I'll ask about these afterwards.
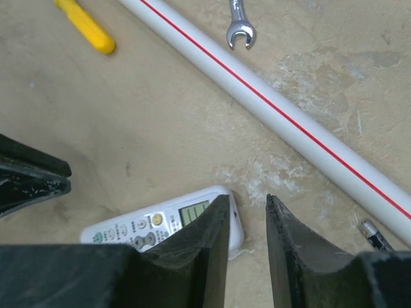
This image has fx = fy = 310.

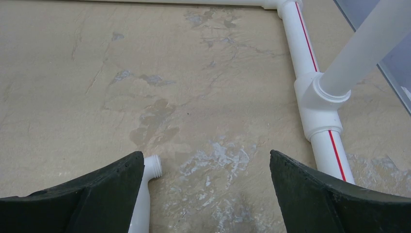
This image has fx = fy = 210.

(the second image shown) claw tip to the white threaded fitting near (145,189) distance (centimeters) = 6
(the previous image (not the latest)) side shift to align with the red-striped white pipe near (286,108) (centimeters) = right by 3
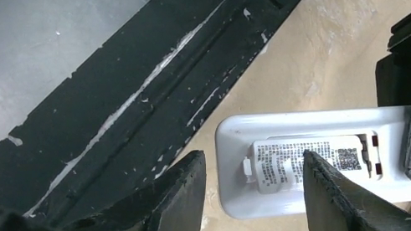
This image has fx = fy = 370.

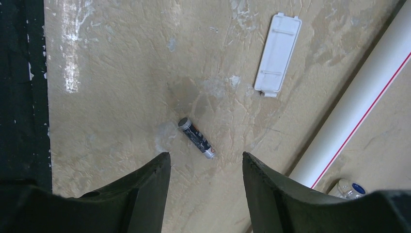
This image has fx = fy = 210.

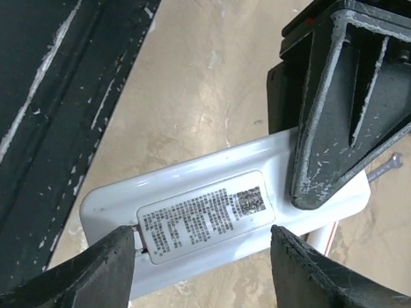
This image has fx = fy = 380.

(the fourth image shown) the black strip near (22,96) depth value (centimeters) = 13
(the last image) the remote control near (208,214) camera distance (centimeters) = 16
